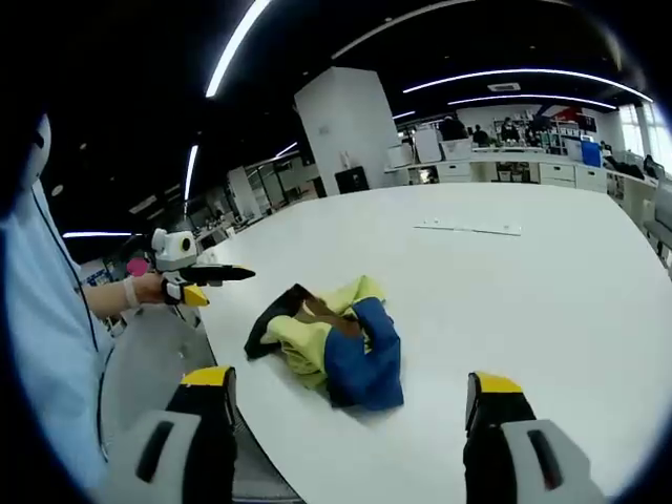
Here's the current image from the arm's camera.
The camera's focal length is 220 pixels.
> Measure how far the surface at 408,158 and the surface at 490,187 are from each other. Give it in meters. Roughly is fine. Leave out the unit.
1.98
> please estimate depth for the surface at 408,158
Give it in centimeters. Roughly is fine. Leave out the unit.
245
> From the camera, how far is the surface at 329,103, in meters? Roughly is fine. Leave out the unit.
2.52
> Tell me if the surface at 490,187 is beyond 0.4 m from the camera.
Yep
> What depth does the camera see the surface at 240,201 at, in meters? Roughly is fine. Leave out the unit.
5.27
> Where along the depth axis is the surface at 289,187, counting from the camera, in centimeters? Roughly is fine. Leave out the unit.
551
